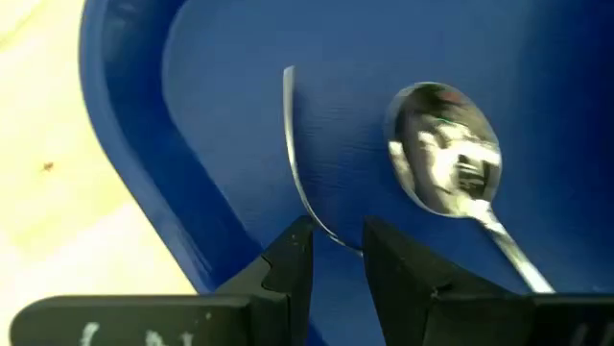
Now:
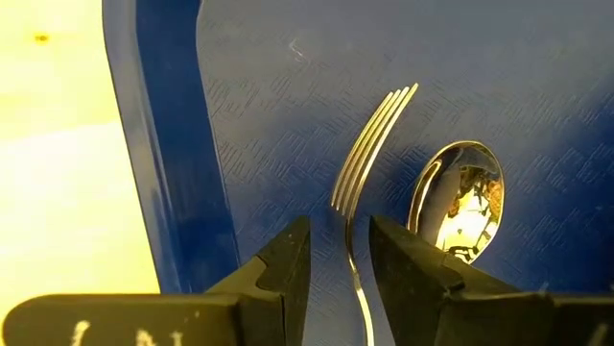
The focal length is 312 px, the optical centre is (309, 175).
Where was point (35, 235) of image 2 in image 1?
hidden
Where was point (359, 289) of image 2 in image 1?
hidden
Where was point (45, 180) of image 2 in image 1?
[87, 276]
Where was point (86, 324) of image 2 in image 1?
on the gripper
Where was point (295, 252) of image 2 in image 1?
on the gripper
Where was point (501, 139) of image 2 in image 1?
[457, 81]
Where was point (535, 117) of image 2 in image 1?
[481, 46]
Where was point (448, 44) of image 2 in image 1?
[366, 21]
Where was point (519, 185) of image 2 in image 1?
[497, 116]
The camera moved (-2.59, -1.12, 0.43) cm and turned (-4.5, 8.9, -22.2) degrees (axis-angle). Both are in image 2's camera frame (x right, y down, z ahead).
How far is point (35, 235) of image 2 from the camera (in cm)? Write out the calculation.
Match in image 1: hidden, so can't triangulate
Depth: about 11.6 cm
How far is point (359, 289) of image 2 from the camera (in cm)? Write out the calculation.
Match in image 1: hidden, so can't triangulate
Depth: about 12.6 cm
